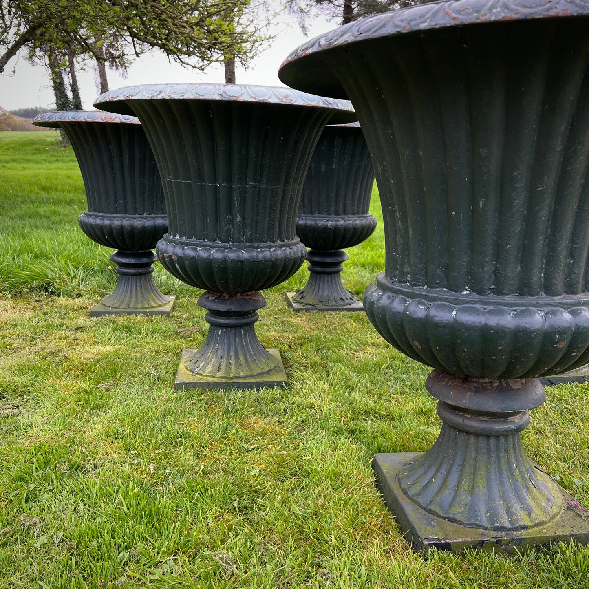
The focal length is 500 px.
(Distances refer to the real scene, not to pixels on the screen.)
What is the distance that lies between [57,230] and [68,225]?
25 cm

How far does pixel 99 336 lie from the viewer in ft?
10.0

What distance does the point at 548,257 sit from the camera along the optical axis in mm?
1180

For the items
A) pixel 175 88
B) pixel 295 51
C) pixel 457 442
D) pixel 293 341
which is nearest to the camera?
pixel 295 51

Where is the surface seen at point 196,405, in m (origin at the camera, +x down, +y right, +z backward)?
(0.48, -0.43, -2.20)

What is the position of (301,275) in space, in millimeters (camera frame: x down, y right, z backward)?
(-182, 66, -4797)

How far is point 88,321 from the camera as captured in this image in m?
3.35

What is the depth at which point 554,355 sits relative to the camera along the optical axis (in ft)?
3.97

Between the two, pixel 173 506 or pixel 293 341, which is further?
pixel 293 341

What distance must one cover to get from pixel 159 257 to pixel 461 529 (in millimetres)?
1726

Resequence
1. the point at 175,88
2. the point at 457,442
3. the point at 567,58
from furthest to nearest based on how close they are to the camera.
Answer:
the point at 175,88 > the point at 457,442 > the point at 567,58

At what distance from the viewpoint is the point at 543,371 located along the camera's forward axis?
127 centimetres

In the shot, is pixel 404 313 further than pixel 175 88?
No

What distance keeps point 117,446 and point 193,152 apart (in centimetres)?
120

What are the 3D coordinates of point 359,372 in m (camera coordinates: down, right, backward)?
(0.41, 0.34, -2.62)

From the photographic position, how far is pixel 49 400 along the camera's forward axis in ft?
7.14

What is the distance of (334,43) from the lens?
112cm

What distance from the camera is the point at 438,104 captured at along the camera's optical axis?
3.70ft

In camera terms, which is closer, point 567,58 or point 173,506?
point 567,58

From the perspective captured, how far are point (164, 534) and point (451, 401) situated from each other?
2.87 ft

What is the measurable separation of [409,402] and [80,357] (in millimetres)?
1716

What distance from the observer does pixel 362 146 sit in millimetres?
3438

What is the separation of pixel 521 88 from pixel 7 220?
6853mm
